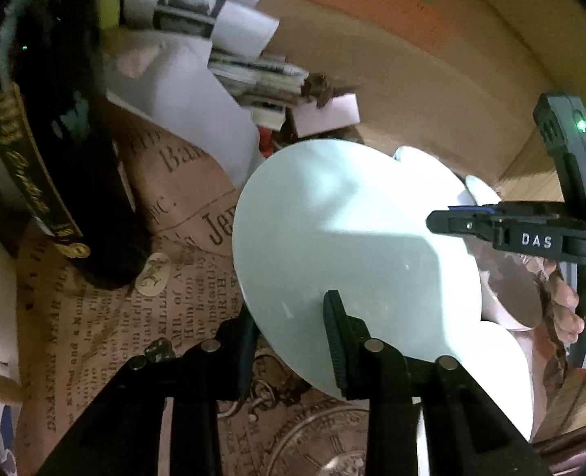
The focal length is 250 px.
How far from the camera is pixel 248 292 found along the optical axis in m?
0.11

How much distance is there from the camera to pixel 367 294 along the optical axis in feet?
0.50

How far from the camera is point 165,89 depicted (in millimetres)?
123

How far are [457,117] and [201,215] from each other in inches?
16.00

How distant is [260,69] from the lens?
16.2cm

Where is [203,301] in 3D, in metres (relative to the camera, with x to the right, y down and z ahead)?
(-0.064, 0.045, 0.165)

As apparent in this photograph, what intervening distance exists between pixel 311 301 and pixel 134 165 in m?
0.14

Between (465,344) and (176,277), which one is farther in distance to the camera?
(176,277)

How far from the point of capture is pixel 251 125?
0.18 m

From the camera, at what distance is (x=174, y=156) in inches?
5.88

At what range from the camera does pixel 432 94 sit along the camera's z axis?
0.28 m

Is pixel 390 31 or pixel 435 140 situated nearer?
pixel 390 31

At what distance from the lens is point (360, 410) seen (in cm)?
14.0

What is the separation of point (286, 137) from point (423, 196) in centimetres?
15.1

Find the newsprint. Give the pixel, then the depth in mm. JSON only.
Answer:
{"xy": [131, 329], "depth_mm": 136}

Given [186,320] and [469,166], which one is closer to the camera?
[186,320]

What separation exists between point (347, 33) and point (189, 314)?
329 millimetres

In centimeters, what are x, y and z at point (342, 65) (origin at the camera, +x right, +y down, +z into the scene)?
(6.1, -21.3, 25.0)
